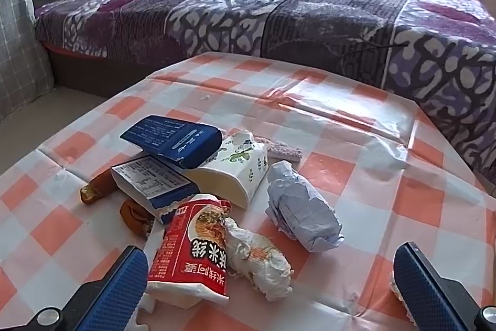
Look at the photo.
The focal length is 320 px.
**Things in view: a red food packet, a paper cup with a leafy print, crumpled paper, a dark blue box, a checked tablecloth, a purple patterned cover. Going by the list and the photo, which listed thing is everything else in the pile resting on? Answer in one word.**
Tablecloth

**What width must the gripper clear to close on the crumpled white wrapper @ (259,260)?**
Maybe 3.7 centimeters.

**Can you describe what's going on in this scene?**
A small heap of what looks like rubbish sits on a table with a checked cover, including a red food packet, a printed paper cup, dark blue packaging and crumpled paper. Two blue gripper fingers reach in from the bottom corners. Behind the table is what looks like a bed or sofa with a purple, grey and white patterned cover.

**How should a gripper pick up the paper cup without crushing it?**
Gently, with a light squeeze on its sides.

